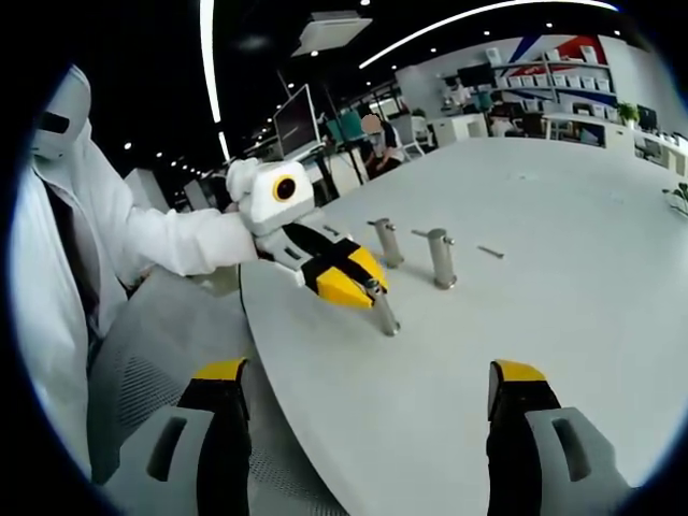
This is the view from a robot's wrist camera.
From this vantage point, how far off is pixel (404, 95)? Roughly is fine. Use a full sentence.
In camera coordinates, pixel (404, 95) has a depth of 167 in.
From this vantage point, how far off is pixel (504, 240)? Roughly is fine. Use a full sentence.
In camera coordinates, pixel (504, 240) has a depth of 10 in.
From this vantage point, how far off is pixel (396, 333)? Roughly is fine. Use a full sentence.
In camera coordinates, pixel (396, 333) has a depth of 8 in.
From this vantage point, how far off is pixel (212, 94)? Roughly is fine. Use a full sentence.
In camera coordinates, pixel (212, 94) has a depth of 96 in.
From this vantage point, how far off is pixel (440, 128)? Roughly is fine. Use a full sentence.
In camera coordinates, pixel (440, 128) has a depth of 110 in.
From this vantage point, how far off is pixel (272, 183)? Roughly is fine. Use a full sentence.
In camera coordinates, pixel (272, 183) has a depth of 8 in.
